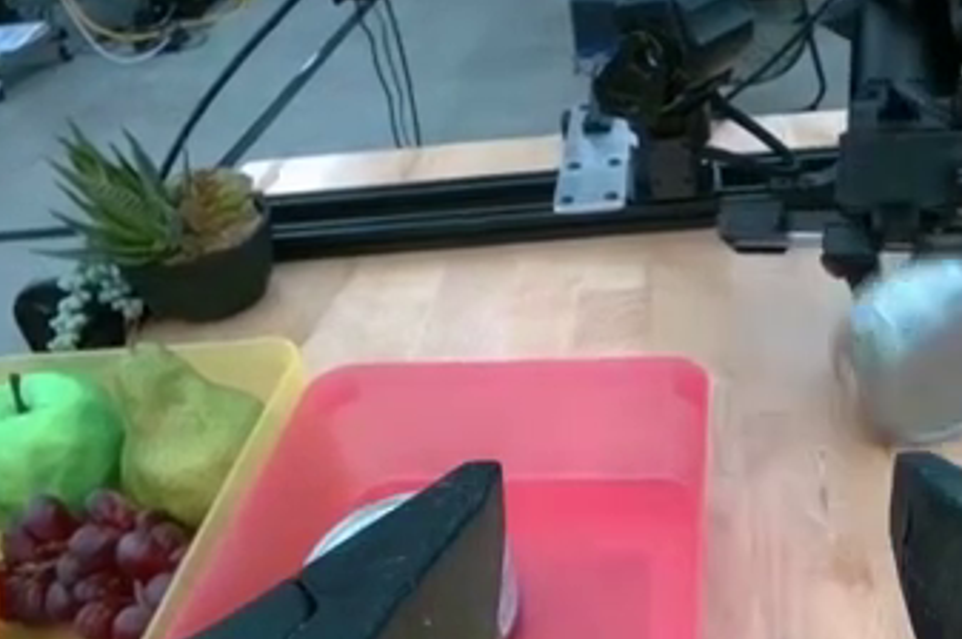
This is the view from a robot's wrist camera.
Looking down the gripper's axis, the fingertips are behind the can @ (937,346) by 28.7 centimetres.
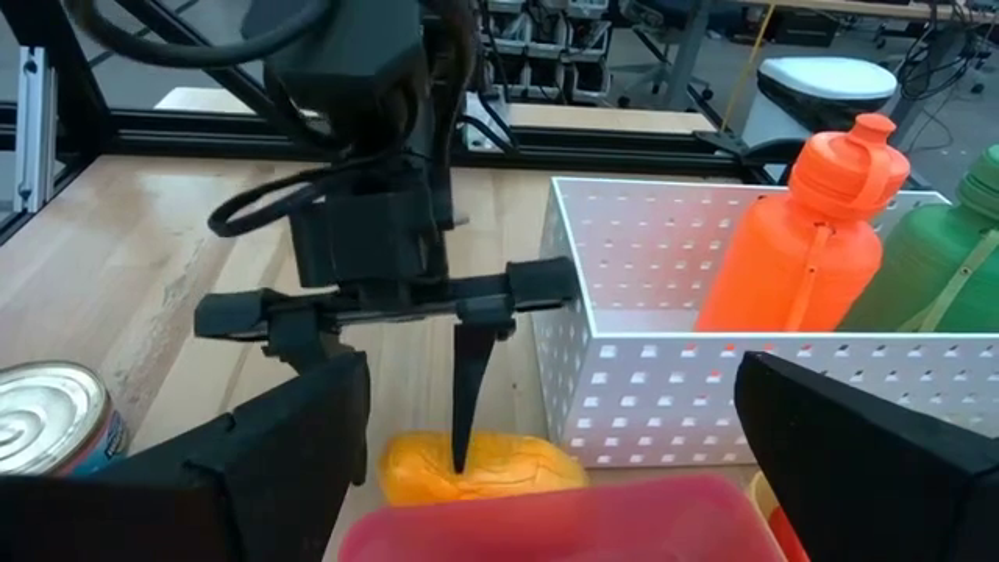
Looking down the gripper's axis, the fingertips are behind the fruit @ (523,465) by 10.9 centimetres.
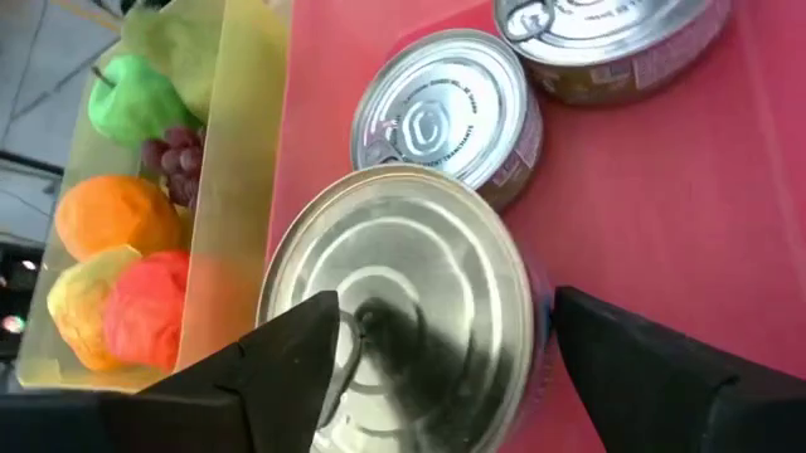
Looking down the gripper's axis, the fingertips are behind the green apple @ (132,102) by 19.6 centimetres.
